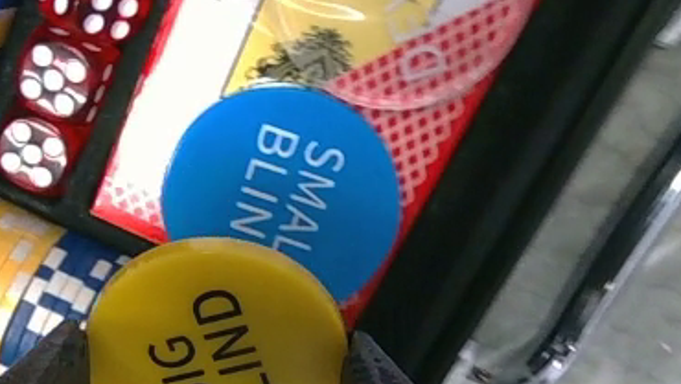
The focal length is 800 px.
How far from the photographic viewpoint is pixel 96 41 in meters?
0.167

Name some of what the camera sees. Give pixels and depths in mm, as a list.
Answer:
- red card box (183, 112): 166 mm
- blue disc (280, 190): 164 mm
- yellow disc (216, 351): 136 mm

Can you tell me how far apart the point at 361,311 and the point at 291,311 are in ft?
0.161

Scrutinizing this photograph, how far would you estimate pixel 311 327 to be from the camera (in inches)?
5.33

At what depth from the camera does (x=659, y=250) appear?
20.3cm

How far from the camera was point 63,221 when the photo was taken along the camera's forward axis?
176mm

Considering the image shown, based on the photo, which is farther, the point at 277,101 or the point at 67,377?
the point at 277,101

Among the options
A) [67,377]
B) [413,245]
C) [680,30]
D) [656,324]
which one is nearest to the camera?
[67,377]

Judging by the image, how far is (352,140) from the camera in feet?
0.532

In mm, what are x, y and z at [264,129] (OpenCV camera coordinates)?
(-16, -12, 161)

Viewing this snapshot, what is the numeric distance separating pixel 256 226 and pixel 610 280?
92 mm

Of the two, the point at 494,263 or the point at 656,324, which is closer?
the point at 494,263

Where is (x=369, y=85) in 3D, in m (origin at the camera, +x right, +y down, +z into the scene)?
(0.005, -0.021, 0.162)

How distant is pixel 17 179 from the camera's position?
17.2 centimetres

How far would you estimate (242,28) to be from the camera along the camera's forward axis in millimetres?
161

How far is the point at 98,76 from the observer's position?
16.6cm

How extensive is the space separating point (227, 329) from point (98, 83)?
0.216 ft

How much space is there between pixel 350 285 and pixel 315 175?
0.025 meters
